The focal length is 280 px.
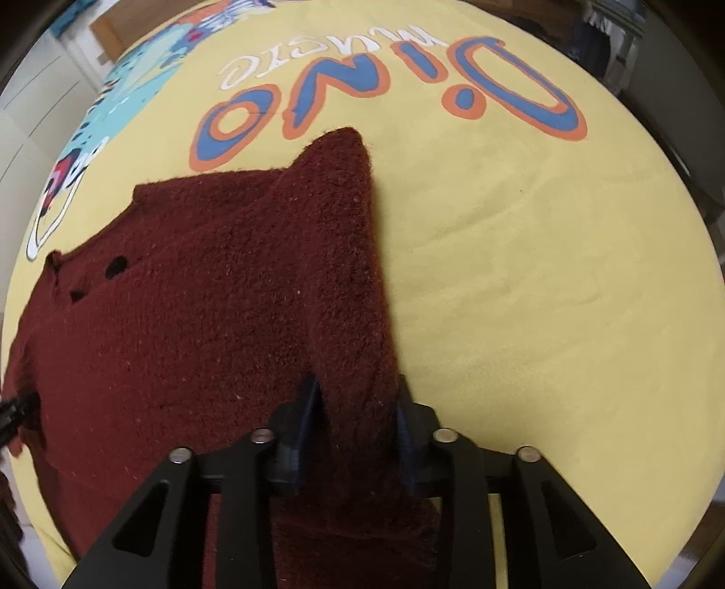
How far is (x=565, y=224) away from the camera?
0.377ft

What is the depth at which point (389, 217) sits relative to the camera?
0.415ft

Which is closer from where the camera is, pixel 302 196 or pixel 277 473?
pixel 277 473

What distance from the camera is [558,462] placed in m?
0.089

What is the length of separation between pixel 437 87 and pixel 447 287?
0.531 feet

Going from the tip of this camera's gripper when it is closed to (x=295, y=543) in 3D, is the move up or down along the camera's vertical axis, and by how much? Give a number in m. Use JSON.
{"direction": "down", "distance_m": 0.068}

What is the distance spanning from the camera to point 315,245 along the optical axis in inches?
4.14

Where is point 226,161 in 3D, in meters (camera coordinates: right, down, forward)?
(-0.090, -0.101, 0.156)

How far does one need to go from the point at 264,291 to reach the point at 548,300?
0.418 ft

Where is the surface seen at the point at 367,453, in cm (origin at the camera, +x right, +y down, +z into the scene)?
(0.3, 5.1, 8.9)

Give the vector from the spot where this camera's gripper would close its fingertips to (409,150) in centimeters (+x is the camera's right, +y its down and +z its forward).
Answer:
(2.7, -12.5, 0.6)

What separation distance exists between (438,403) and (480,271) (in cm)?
6.0

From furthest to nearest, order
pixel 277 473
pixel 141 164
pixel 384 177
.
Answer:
pixel 141 164 > pixel 384 177 > pixel 277 473

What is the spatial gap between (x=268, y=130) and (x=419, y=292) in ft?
0.505

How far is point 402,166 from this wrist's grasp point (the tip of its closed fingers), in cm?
11.5

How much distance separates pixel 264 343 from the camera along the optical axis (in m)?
0.107

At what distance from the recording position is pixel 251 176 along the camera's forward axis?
0.428 ft

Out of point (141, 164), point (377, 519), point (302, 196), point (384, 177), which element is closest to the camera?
point (377, 519)

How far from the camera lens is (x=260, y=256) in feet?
0.378

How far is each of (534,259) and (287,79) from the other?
0.796 ft

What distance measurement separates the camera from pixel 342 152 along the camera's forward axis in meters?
0.107

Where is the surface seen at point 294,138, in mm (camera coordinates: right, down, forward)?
(-41, -110, 152)

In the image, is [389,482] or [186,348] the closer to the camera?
[389,482]

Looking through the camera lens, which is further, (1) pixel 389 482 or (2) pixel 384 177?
(2) pixel 384 177

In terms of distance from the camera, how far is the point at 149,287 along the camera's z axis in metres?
0.122

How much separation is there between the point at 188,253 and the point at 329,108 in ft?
0.439

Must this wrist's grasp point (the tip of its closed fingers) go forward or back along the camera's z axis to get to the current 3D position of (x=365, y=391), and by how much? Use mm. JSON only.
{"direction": "back", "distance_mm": 37}
